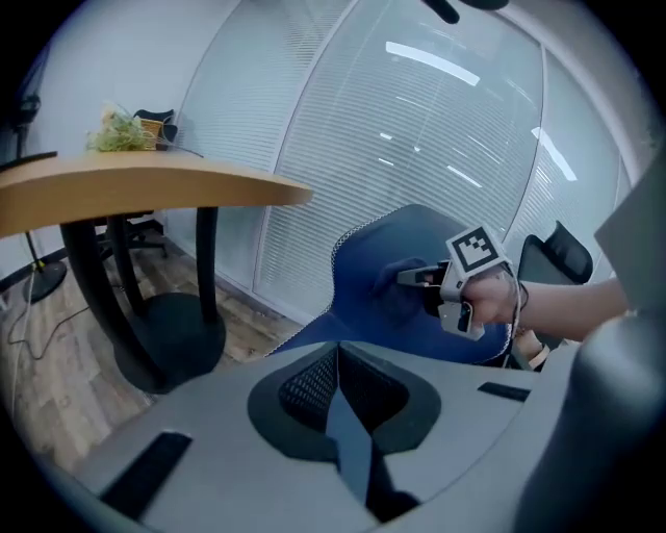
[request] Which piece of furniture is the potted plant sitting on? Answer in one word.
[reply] Table
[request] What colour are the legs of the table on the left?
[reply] Black
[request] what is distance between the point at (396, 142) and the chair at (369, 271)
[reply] about 51.9 centimetres
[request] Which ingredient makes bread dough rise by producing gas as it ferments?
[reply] Yeast
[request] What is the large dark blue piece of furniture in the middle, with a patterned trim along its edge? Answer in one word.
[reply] Chair
